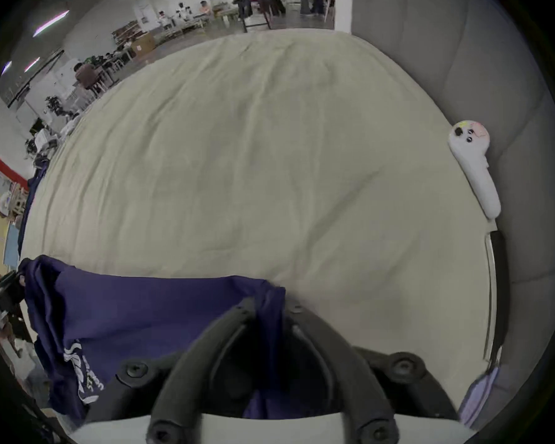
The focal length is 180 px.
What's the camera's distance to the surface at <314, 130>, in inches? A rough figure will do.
7 inches
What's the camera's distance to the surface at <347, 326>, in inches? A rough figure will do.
4 inches
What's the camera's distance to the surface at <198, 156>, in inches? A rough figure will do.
7 inches
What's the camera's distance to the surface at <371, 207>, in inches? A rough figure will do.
6 inches
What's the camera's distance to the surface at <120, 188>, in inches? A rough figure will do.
7 inches
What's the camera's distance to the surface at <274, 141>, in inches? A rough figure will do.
7 inches
